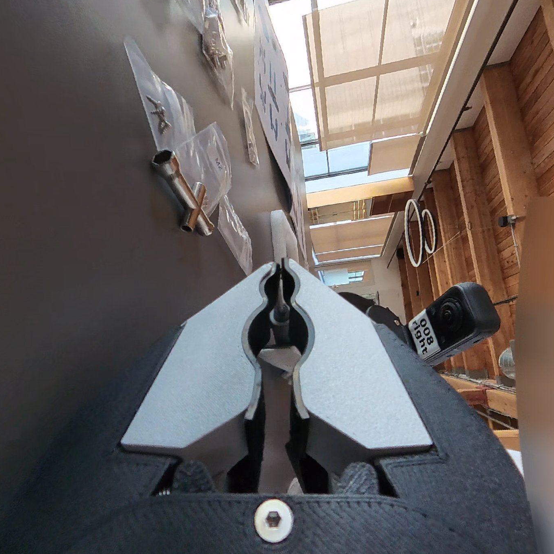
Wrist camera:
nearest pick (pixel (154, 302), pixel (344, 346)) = pixel (344, 346)
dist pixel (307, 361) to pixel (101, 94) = 10.8 cm
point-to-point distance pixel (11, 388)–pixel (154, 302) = 5.8 cm
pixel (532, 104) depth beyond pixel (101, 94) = 357.7 cm
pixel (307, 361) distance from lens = 8.2 cm
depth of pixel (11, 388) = 6.8 cm
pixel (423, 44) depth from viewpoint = 390.7 cm
